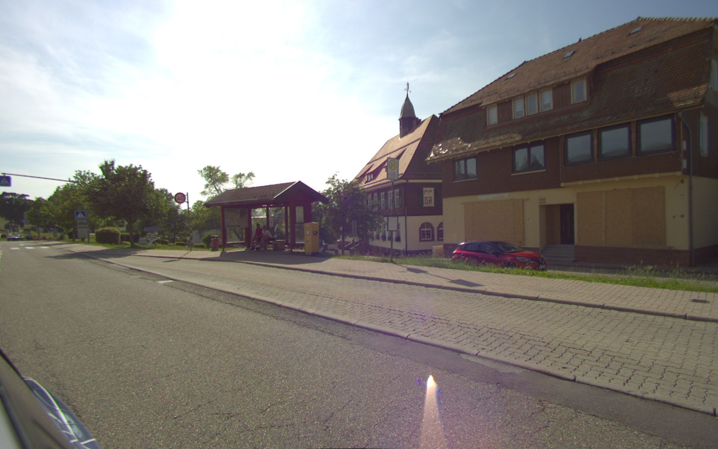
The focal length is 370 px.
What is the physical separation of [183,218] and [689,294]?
242 feet

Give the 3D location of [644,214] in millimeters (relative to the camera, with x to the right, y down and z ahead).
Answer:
(13547, -388, 17378)

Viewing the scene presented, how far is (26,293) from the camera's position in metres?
8.46

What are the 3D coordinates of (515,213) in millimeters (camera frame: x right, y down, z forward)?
(9925, -574, 22833)

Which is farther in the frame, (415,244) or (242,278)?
(415,244)

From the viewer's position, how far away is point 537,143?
21635 mm

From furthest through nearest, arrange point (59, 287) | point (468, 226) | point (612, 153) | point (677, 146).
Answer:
point (468, 226) > point (612, 153) > point (677, 146) > point (59, 287)

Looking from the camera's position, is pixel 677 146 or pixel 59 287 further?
pixel 677 146

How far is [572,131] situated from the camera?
19.1 metres

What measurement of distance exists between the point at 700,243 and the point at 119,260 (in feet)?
84.8

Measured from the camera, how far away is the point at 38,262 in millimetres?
16685

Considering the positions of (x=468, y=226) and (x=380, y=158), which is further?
(x=380, y=158)

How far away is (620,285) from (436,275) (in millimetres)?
3744

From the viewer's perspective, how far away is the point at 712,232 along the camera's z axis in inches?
680

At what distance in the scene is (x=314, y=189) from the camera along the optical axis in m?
17.6

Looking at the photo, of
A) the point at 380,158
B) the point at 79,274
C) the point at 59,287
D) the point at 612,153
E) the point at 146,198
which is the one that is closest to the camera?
the point at 59,287

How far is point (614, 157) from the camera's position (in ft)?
58.3

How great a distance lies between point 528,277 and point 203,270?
973 centimetres

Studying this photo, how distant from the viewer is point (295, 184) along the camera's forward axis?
16662 millimetres

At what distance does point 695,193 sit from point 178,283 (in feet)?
67.2

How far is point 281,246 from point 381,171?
32.0 metres

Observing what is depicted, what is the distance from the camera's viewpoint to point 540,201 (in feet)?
70.7

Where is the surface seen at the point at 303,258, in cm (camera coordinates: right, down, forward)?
(-189, 129, 1396)
